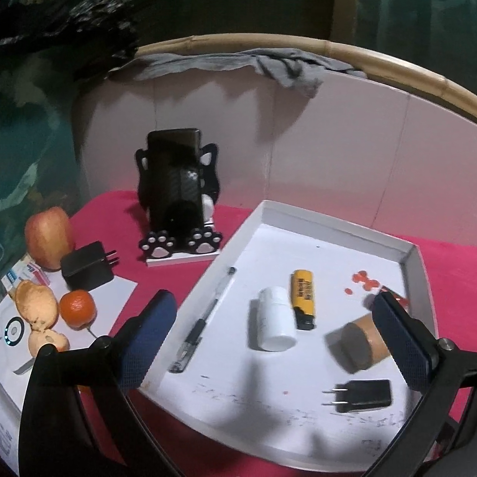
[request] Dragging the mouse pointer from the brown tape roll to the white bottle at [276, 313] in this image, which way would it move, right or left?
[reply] left
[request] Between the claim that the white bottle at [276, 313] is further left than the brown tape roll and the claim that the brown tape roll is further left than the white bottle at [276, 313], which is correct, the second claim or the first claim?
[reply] the first claim
